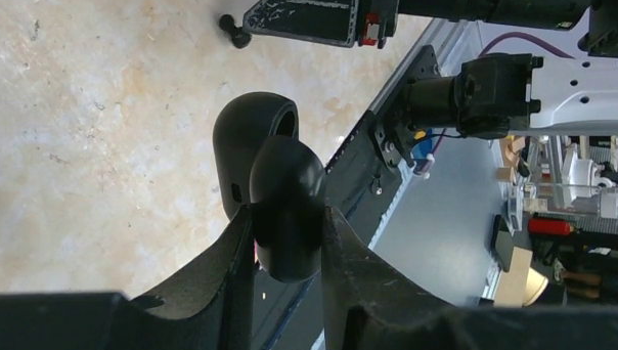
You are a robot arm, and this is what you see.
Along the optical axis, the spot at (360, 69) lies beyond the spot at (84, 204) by 233 mm.
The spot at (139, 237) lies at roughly 282 mm from the camera.
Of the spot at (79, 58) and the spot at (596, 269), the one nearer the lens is the spot at (79, 58).
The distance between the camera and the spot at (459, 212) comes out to 743 mm.
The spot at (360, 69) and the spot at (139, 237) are 305 mm apart.
